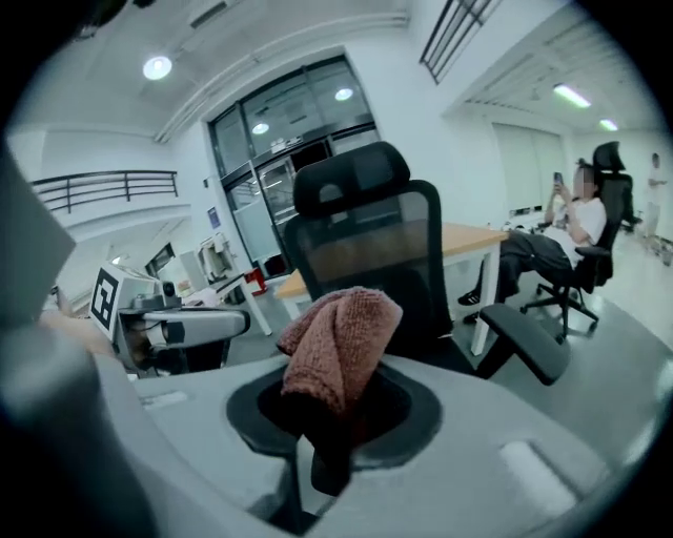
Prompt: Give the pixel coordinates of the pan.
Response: pan not visible

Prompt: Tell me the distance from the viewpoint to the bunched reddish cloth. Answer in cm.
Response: 7 cm

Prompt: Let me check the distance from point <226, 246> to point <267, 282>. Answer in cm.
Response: 121 cm

